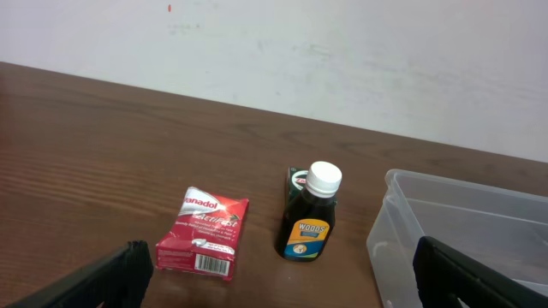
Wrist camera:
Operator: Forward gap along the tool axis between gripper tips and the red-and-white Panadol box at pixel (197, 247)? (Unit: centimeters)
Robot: Roughly 11.4 cm.
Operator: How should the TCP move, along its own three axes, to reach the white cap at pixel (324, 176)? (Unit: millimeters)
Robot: Move the gripper 43 mm right, 53 mm down and 141 mm forward.
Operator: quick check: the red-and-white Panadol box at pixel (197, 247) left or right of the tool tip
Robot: Left, no doubt.
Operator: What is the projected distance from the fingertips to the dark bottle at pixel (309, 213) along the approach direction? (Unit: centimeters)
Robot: Around 13.7 cm forward.
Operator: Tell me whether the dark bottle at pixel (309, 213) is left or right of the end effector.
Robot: Going by the photo, right.
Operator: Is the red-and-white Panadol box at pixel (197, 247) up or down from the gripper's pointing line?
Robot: You'd move down.
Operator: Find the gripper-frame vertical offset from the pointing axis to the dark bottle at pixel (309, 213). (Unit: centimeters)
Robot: It's 9.0 cm down.
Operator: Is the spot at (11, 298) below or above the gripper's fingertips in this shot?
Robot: In the shot, the spot at (11, 298) is below the gripper's fingertips.
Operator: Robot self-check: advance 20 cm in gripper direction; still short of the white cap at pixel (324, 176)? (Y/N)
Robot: N
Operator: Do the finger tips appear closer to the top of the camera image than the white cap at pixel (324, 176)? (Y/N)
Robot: N.
